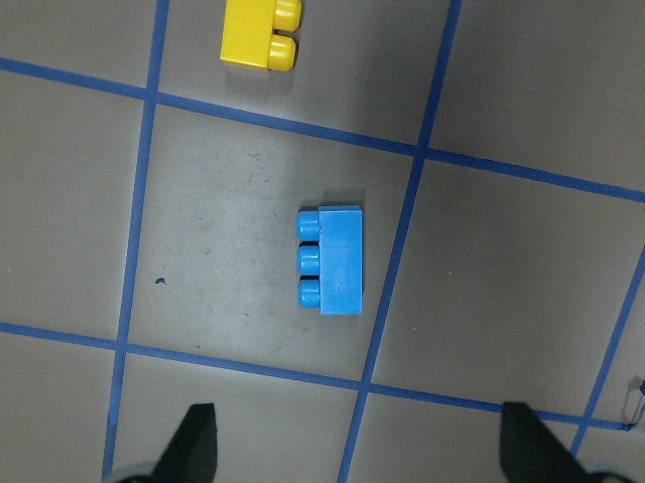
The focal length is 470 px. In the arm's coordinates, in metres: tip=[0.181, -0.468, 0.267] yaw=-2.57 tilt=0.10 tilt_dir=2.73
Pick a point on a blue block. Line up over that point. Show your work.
Blue block: pixel (330, 264)
Where the gripper would land: (325, 253)
Error right in the image: about 0.004 m
Error up in the image: about -0.010 m
Image right, in the arm's axes = (cos(yaw), sin(yaw)) = (cos(-2.57), sin(-2.57)) = (-0.841, -0.541)
Image up, in the arm's axes = (-sin(yaw), cos(yaw)) = (0.541, -0.841)
Move = error right * image right + error up * image up = 0.004 * (-0.841, -0.541) + (-0.010) * (0.541, -0.841) = (-0.009, 0.006) m
Goal = tip + move = (0.181, -0.468) + (-0.009, 0.006) = (0.172, -0.462) m
Length of the move = sqrt((-0.009)^2 + 0.006^2) = 0.011 m
Lined up to begin with (within 0.02 m)? 0.011 < 0.02, so yes
